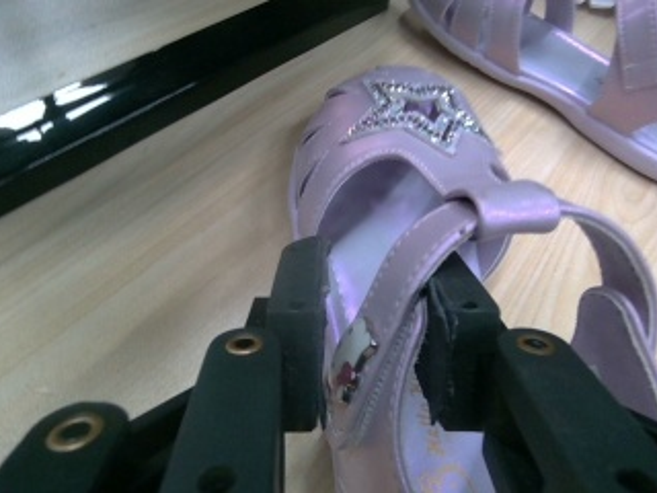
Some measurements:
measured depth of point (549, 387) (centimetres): 6.1
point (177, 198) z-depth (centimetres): 16.2
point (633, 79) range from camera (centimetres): 18.2
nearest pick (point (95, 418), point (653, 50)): point (95, 418)
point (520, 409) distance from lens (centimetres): 6.1
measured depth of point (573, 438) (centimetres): 5.2
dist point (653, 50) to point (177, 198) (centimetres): 19.1
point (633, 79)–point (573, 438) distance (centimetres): 18.5
